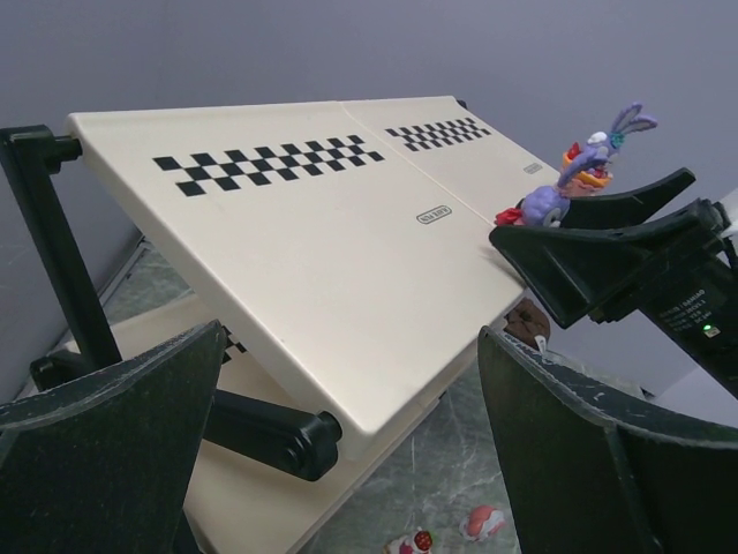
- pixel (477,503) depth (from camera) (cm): 67.6
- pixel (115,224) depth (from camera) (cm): 69.9
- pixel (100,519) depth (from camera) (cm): 8.3
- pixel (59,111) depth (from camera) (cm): 46.0
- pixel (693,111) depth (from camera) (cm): 67.6
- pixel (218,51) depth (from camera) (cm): 65.2
